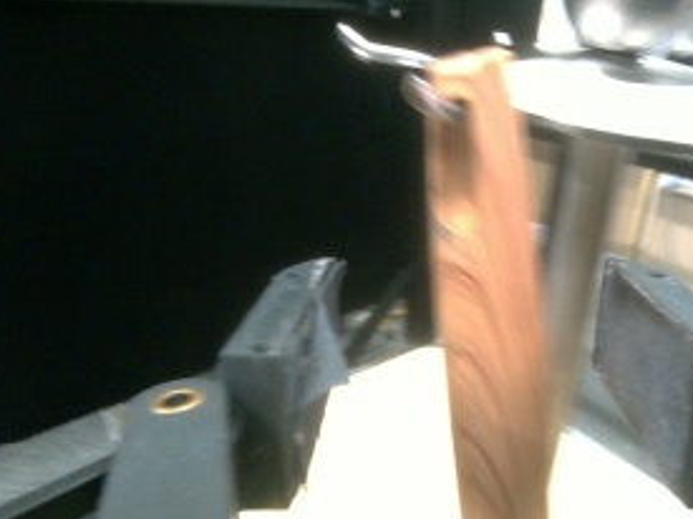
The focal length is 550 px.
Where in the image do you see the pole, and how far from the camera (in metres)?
(575, 248), 0.137 metres

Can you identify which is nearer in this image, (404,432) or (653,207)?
(404,432)

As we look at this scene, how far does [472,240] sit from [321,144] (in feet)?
3.977

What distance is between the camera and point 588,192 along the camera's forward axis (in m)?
0.130

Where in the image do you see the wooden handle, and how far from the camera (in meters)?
[490,273], 0.087 meters

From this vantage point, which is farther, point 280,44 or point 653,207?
point 653,207

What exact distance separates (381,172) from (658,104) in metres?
1.300

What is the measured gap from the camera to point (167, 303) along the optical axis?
3.998 ft

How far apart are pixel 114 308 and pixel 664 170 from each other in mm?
1141

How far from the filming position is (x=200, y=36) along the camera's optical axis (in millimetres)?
1057

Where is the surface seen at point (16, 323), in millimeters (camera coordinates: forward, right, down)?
(1080, -597, 118)

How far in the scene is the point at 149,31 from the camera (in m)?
1.011

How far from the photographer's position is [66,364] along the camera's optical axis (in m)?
1.155

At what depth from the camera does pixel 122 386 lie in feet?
4.048

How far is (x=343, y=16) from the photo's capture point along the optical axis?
1.183 meters

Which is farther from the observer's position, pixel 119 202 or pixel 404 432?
pixel 119 202

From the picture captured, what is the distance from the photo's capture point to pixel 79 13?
3.122 ft

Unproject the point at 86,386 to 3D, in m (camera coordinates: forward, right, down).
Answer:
(1.192, -0.526, 0.262)

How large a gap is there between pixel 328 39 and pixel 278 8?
12.5cm
